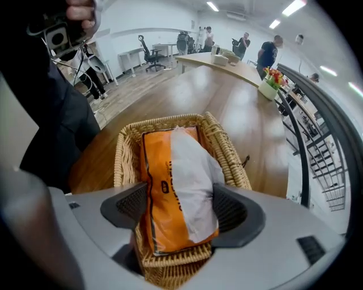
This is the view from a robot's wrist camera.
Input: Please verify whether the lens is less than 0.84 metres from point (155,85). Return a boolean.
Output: False
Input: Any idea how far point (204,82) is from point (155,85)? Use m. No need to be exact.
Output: 1.85 metres.
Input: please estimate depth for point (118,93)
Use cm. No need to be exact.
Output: 162 centimetres.
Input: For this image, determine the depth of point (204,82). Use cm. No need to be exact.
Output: 38 centimetres.
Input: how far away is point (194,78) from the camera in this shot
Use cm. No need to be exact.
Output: 40 centimetres.
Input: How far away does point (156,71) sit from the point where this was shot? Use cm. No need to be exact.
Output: 217 centimetres.
